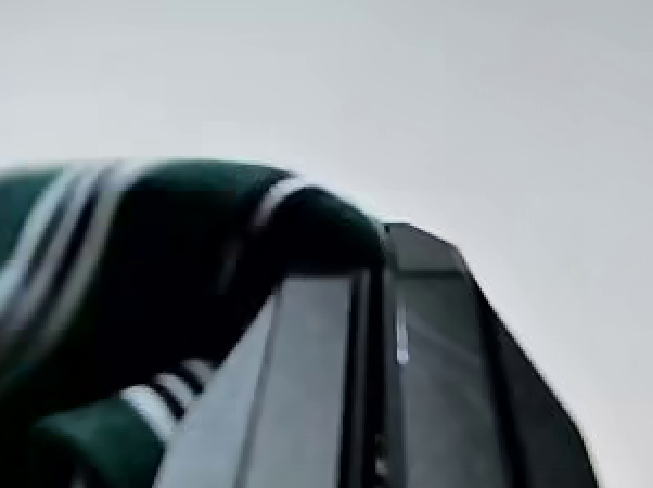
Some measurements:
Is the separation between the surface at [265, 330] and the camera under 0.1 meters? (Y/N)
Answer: Y.
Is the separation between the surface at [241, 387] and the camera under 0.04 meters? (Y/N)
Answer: N.
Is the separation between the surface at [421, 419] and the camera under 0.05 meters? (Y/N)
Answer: N.
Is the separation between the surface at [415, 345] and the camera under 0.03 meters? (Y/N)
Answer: N.
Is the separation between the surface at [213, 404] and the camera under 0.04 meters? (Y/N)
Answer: N.
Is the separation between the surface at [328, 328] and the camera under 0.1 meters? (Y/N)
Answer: Y.
